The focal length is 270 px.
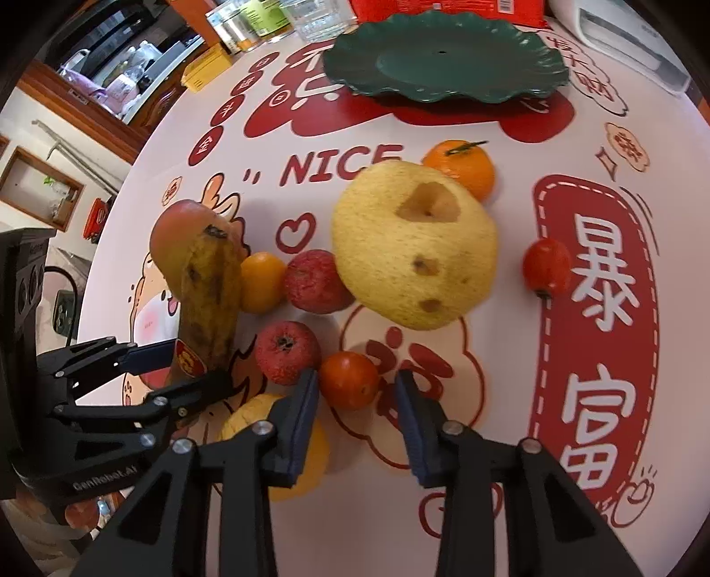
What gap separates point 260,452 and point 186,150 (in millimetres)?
374

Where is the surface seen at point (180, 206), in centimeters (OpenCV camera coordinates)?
(-10.7, -6.1, 13.3)

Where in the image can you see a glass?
(320, 17)

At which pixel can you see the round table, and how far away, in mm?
(510,399), 111 mm

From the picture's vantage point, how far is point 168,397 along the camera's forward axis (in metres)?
0.11

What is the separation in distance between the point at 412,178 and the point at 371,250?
1.32 inches

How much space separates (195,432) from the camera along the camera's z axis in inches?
6.38

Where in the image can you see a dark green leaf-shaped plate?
[443, 58]

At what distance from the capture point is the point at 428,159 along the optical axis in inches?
4.70

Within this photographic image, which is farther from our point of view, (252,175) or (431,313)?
(252,175)

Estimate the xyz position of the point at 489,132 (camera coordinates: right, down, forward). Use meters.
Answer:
(0.093, -0.120, 0.144)

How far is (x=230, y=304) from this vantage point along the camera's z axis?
0.396 ft

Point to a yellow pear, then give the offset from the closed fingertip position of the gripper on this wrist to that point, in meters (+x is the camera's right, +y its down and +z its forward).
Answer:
(412, 248), offset (0.017, -0.054, -0.047)

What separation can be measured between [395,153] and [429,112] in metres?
0.05

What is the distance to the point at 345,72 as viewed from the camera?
17.4 centimetres

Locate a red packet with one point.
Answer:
[445, 5]

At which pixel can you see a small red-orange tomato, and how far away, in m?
[349,379], 0.112 m

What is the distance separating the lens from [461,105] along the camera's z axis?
0.15 metres

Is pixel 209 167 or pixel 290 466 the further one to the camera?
pixel 209 167

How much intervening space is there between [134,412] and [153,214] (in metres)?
0.27

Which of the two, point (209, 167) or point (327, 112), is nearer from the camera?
point (327, 112)

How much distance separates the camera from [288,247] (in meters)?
0.17

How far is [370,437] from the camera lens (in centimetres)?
12.8
